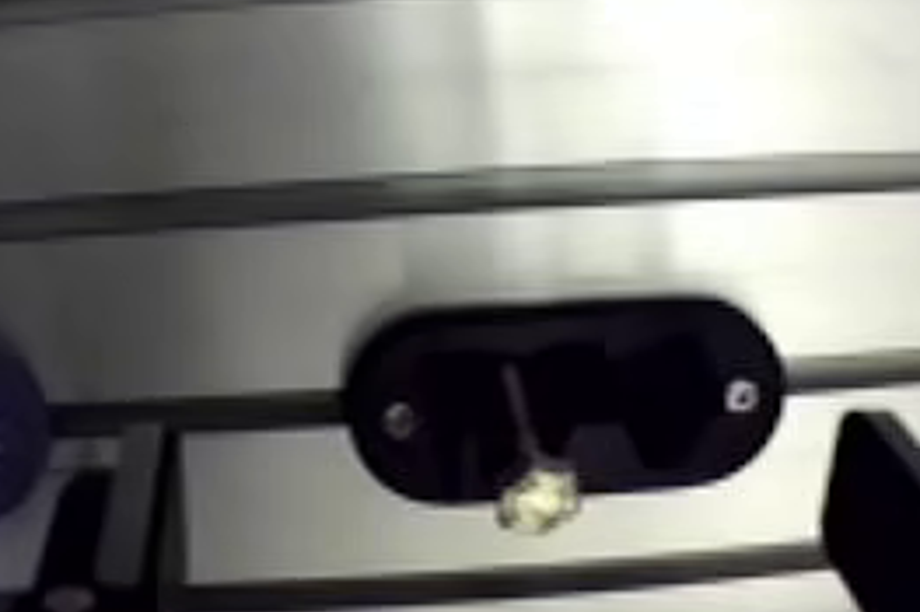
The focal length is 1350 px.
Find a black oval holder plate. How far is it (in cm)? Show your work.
Pixel: (648, 375)
Endpoints: (345, 412), (785, 389)
Size in the image = √((785 - 345)² + (412 - 389)²) = 441 px
True size ≈ 10.4 cm
Depth = focal length × true size / size in the image = 1350 × 10.4 / 441 = 31.8 cm
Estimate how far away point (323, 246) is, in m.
0.308
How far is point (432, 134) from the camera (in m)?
0.300
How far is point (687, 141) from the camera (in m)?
0.297
